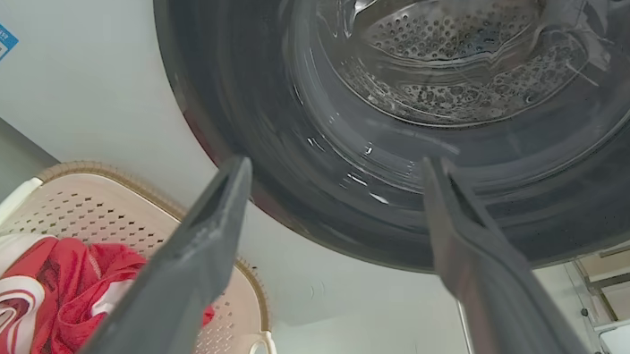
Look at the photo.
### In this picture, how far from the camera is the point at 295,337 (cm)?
79.9 centimetres

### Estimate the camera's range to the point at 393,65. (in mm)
397 millimetres

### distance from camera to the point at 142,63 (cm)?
38.7 centimetres

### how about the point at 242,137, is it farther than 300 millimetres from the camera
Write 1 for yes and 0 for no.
1

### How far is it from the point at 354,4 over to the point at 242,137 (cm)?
15.2 centimetres

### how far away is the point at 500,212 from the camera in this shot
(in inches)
17.1 inches

